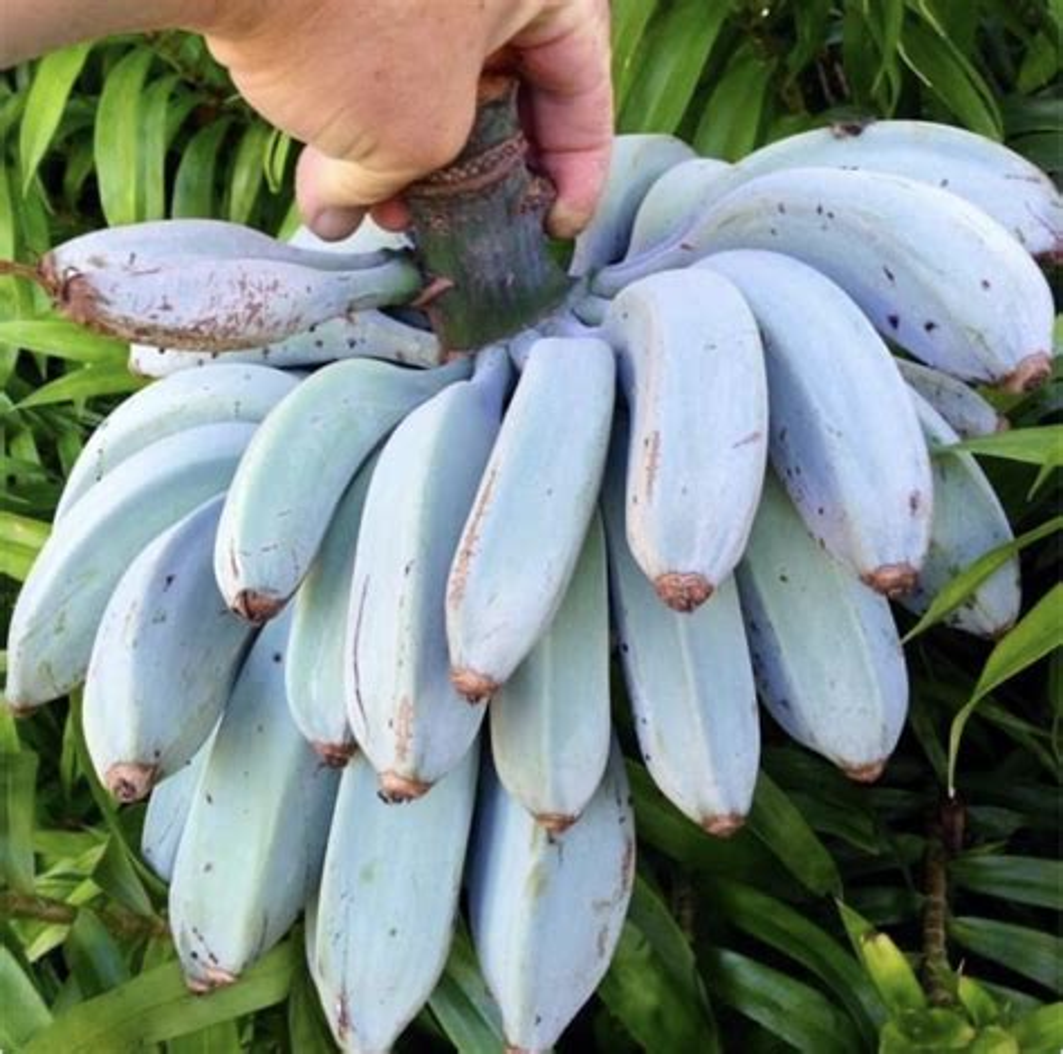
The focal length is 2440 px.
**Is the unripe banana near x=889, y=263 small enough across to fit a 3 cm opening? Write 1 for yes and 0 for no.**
0

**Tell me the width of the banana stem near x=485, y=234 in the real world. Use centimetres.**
4.4 cm.

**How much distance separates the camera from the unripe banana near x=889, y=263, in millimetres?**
783 mm.

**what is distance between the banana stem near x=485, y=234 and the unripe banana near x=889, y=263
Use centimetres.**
13.6 cm.

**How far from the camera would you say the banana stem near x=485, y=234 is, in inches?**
32.3 in.

